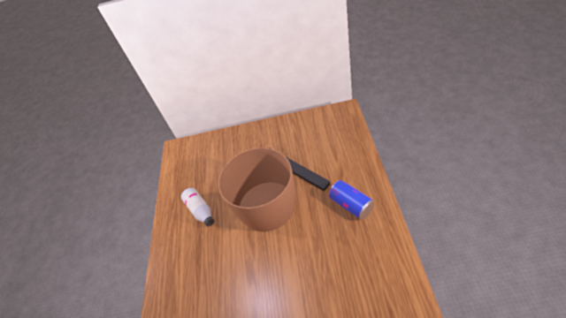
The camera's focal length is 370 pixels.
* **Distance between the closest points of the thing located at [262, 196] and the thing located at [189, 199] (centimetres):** 7.0
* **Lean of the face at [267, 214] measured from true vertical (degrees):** 4
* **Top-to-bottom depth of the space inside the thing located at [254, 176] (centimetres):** 15.3
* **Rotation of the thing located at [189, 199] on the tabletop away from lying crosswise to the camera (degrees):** 52
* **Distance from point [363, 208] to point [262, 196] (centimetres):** 32.9
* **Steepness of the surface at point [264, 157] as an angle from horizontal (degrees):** 87
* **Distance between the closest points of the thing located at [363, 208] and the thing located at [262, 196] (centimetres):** 10.1
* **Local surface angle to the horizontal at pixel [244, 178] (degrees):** 82
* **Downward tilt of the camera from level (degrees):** 49
